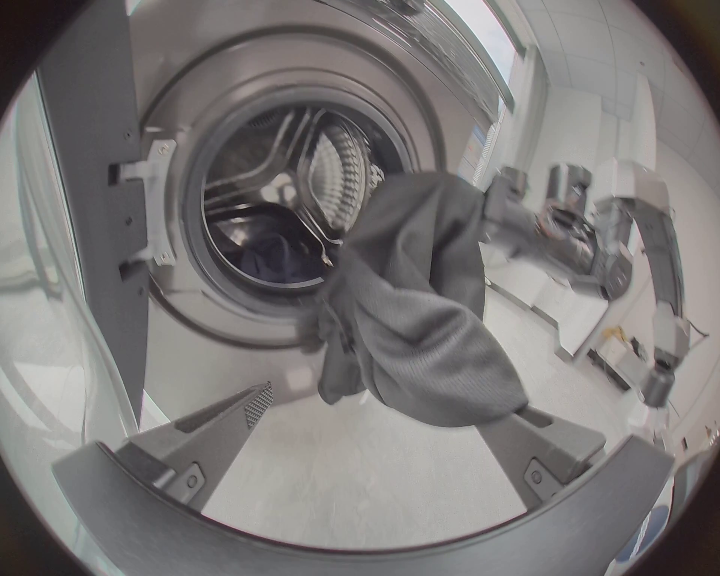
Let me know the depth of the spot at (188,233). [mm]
159 millimetres
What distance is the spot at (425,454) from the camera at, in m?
0.348 metres
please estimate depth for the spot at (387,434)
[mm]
379 millimetres
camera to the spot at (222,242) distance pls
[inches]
16.7 inches
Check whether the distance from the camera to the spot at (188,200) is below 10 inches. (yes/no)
yes
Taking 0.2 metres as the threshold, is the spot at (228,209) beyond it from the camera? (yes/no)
yes
